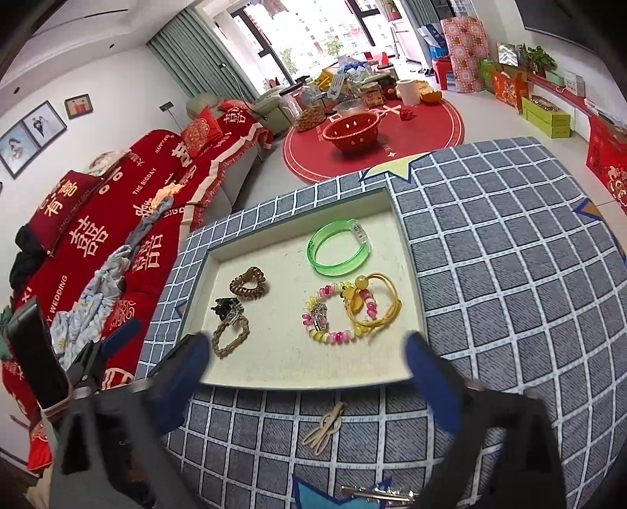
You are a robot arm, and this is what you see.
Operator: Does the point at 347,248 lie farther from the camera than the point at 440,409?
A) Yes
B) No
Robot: A
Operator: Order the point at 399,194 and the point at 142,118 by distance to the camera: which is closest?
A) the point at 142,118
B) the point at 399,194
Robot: B
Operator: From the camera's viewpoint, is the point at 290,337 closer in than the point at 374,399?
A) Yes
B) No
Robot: B
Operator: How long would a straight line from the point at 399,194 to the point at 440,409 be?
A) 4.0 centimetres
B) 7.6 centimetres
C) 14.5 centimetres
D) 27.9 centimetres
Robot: D
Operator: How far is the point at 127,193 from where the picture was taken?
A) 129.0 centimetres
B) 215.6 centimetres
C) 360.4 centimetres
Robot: A
